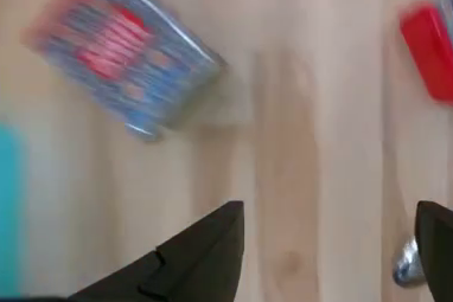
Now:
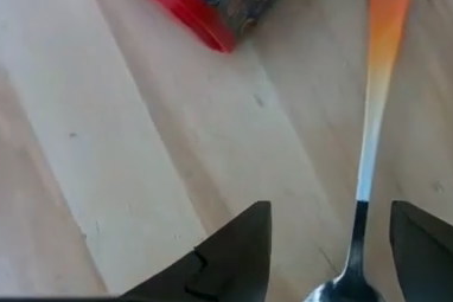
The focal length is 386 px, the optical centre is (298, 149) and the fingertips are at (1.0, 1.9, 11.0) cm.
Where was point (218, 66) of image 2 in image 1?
[427, 108]
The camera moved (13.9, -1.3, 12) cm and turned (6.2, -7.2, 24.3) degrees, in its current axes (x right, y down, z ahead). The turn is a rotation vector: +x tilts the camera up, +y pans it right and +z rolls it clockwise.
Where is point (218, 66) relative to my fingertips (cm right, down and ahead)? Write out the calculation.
Same point in image 1: (427, 108)
Lens distortion: small
With the camera's turn undone = (427, 108) rotated by (-6.2, 7.2, -24.3) degrees = (459, 86)
Parallax in x = 459 − 218 = 241 px
Pixels from centre = 459 − 298 = 161 px
Depth = (focal length × move right − pixels from centre × move ahead) ÷ parallax = (386 × 13.9 − 161 × 12) ÷ 241 = (5365.4 − 1932) ÷ 241 = 3433.4 ÷ 241 = 14.2 cm
Right of the camera = (x − centre x) × depth ÷ focal length = (218 − 298) × 14.2 ÷ 386 = -2.9 cm
Down from the camera = (y − centre y) × depth ÷ focal length = (66 − 149) × 14.2 ÷ 386 = -3.1 cm
From the fingertips = (right, down, depth) − fingertips = (-2.9, -3.1, 14.2) − (1.0, 1.9, 11.0) = (-3.9, -5.0, 3.2) cm
If I closed now, would that point be between the fingertips? no
